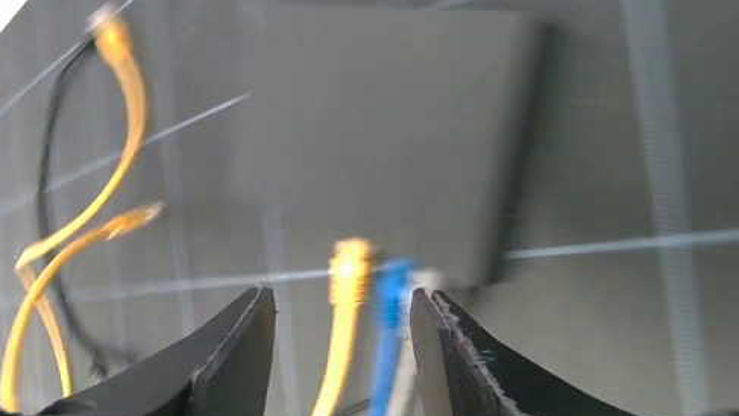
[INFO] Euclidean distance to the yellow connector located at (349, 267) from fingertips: 129 mm
